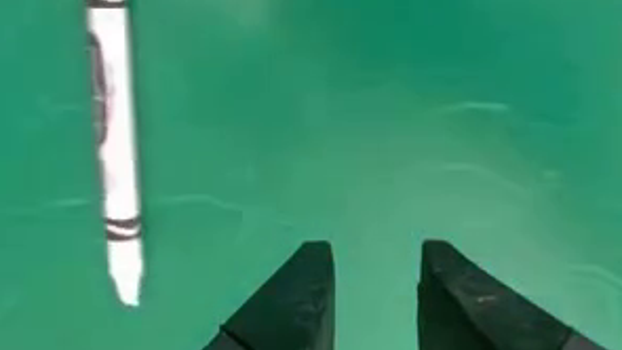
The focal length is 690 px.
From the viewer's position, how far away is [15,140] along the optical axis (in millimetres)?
187

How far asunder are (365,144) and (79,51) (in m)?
0.078

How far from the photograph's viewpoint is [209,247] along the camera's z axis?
19.0cm

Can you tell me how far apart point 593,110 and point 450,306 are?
0.101 m

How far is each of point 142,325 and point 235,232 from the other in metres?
0.041

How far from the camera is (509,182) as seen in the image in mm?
175

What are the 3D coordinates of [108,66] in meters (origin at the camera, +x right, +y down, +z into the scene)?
(-0.050, -0.027, 0.172)

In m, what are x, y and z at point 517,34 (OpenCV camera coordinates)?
(0.050, -0.034, 0.165)

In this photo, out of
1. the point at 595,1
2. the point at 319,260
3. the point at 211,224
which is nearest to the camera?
the point at 319,260

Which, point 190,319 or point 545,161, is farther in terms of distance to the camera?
point 190,319

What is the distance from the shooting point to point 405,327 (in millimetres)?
190

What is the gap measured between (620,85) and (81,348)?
16.5 cm

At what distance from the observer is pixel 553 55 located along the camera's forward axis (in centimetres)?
16.5

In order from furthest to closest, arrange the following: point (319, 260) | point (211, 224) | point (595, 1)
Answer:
point (211, 224) → point (595, 1) → point (319, 260)

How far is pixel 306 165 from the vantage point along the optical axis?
180 mm

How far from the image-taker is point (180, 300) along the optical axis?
0.196m

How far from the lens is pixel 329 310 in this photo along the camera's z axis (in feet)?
0.282

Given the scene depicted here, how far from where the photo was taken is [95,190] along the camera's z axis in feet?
0.619

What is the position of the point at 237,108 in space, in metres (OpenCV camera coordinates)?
(-0.019, -0.017, 0.178)

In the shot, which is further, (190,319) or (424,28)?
(190,319)

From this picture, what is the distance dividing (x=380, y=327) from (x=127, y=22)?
10.5 cm
